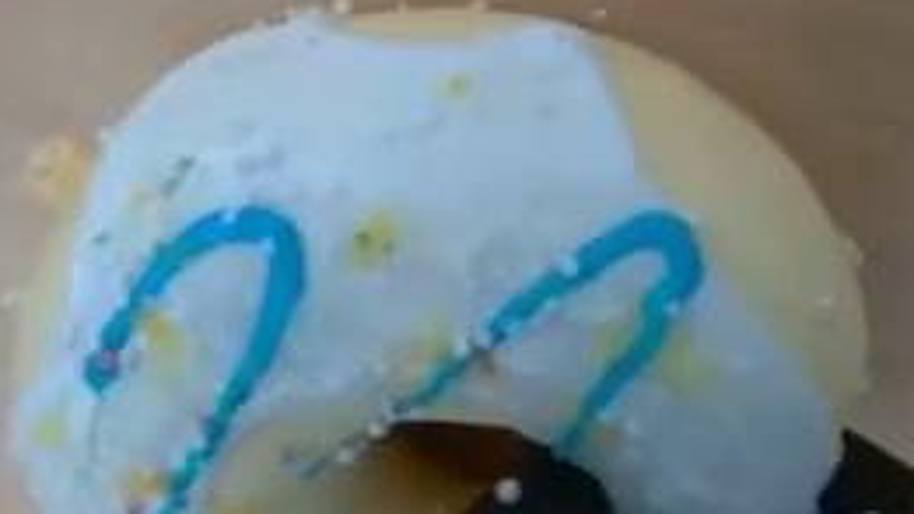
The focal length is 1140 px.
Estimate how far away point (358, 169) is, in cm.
8.7
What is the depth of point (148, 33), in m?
0.112
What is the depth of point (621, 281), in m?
0.086
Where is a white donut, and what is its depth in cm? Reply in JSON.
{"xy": [442, 218], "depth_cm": 8.6}
